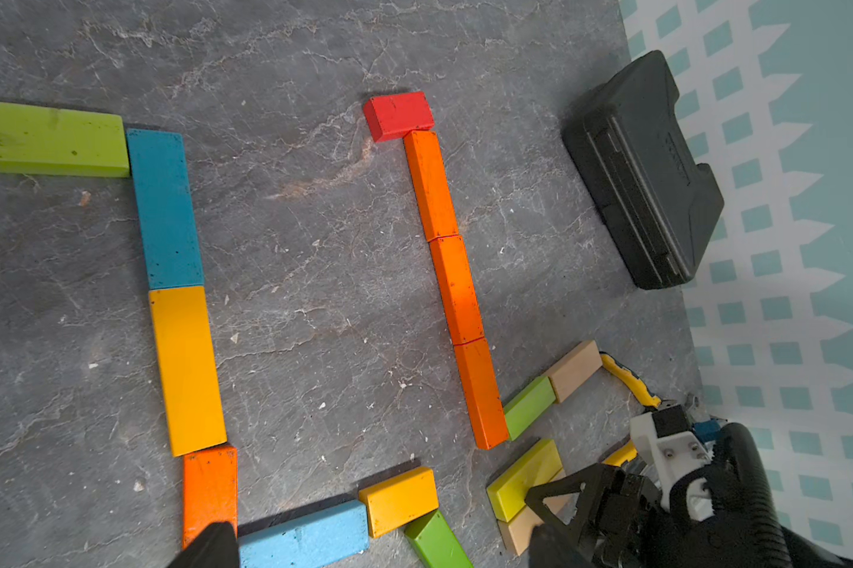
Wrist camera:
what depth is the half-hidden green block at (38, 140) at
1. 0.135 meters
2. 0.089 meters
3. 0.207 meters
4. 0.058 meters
3. 0.207 meters
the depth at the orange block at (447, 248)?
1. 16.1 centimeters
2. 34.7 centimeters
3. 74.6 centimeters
2. 34.7 centimeters
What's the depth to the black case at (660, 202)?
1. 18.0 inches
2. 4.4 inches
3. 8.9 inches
1. 18.0 inches
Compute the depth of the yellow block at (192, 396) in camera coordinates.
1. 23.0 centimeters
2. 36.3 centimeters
1. 23.0 centimeters
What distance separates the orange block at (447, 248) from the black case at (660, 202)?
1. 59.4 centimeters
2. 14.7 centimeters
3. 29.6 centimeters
3. 29.6 centimeters
